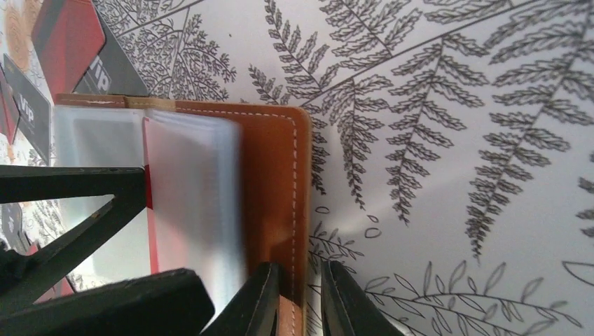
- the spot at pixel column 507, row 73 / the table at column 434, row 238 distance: 0.04 m
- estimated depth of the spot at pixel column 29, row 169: 0.11 m
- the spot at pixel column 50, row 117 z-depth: 0.21 m
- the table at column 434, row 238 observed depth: 0.08 m
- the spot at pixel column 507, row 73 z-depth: 0.06 m
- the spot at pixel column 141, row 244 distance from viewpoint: 0.15 m
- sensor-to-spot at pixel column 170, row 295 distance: 0.07 m
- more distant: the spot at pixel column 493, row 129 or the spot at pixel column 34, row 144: the spot at pixel column 34, row 144
